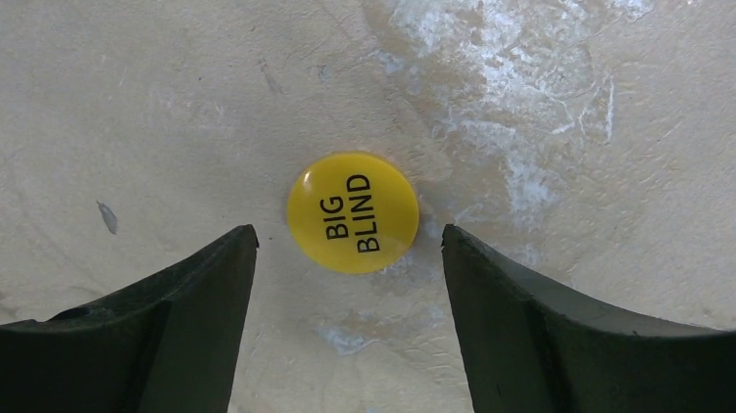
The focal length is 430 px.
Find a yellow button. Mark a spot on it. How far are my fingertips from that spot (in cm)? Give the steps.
Where the fingertips would meet: at (346, 259), depth ≈ 14.8 cm
Yellow button: at (351, 206), depth ≈ 16.0 cm
Forward = object depth − fingertip depth = 16.0 − 14.8 = 1.2 cm
Right of the fingertips ≈ 0.2 cm
Down from the fingertips ≈ -1.8 cm
Distance = √(forward² + right² + down²) = √(1.2² + 0.2² + (-1.8)²) = 2.2 cm
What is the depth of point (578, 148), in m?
0.15
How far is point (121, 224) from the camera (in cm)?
17.5
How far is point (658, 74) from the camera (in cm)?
14.1
